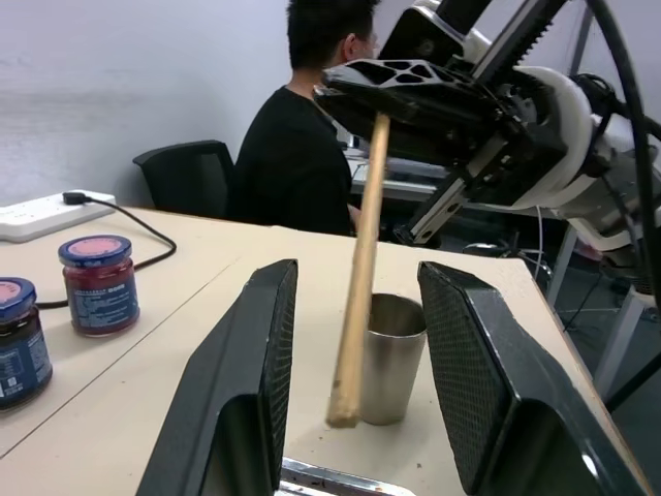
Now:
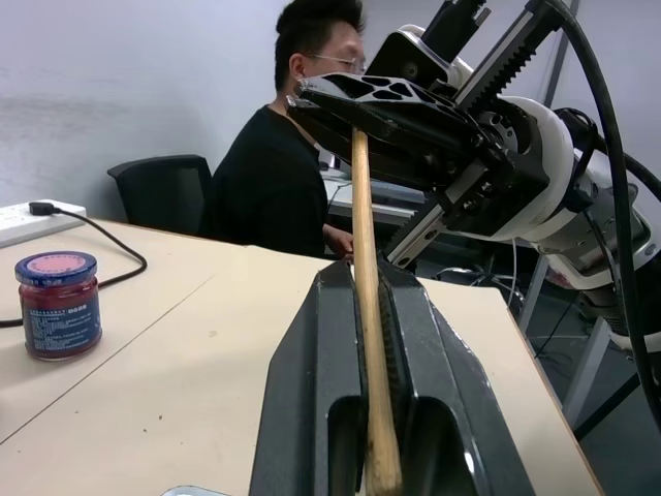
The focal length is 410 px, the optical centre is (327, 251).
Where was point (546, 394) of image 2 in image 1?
[575, 359]
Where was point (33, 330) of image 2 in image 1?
[78, 308]
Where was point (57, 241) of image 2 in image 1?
[91, 228]
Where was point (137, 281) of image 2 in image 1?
[169, 263]
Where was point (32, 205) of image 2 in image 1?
[65, 195]
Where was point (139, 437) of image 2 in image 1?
hidden
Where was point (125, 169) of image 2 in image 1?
[149, 158]
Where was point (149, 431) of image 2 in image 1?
hidden
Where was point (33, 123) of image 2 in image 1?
[61, 116]
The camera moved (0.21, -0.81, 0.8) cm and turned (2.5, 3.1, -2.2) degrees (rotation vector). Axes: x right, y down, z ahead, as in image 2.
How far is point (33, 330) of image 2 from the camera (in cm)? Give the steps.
In image 1: (78, 308)
Lens distortion: small
Corrected for the turn = (78, 308) rotated by (-2.5, -3.1, 2.2) degrees = (42, 318)
Disparity in y = 318 - 330 = -12 px
Pixels from centre = 318 - 251 = 67 px
Depth = (focal length · move down - pixels from centre · move ahead) / disparity = (410 · (-0.81) - 67 · 0.8) / (-12) = (-332.1 - 53.6) / (-12) = -385.7 / (-12) = 32.1 cm
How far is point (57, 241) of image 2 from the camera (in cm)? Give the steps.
In image 1: (91, 228)
Lens distortion: small
Corrected for the turn = (91, 228) rotated by (-2.5, -3.1, 2.2) degrees = (62, 236)
Disparity in x = 62 - 57 = 5 px, too small to triangulate
Depth ≈ 59.4 cm
